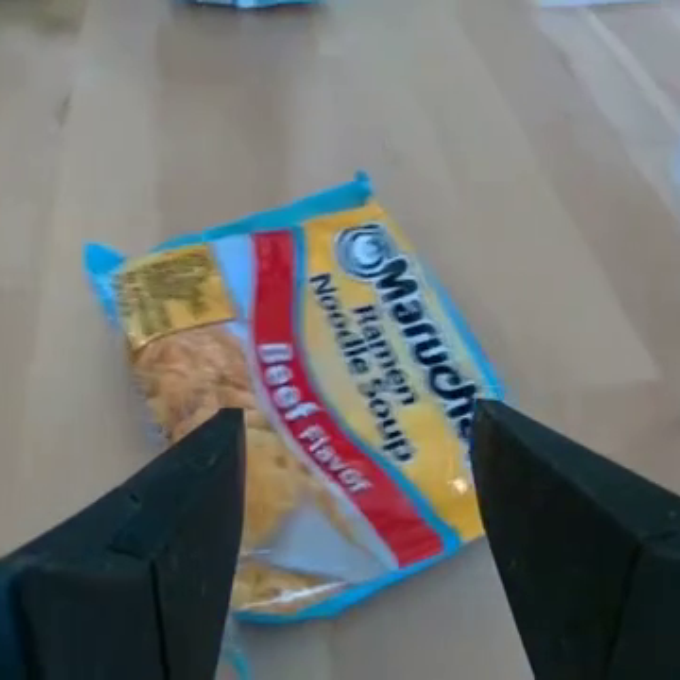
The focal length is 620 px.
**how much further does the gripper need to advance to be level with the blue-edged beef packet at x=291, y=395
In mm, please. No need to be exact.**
66 millimetres

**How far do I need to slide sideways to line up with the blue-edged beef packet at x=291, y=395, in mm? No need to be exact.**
left by 11 millimetres

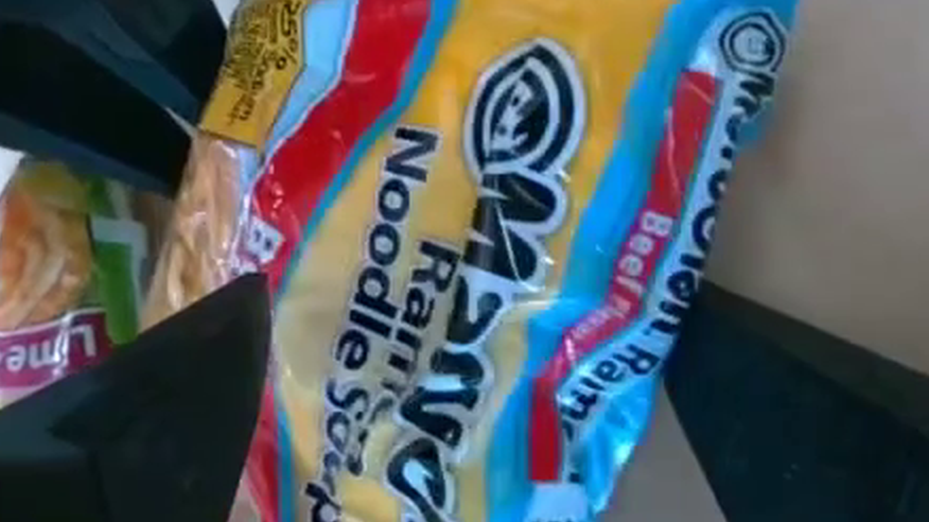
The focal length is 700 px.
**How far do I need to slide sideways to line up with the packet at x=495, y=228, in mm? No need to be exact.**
right by 1 millimetre

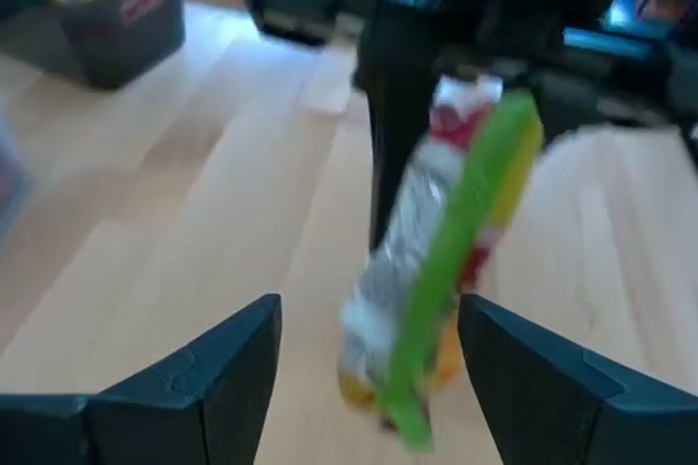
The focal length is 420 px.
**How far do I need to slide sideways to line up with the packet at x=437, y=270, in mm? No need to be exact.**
right by 25 millimetres

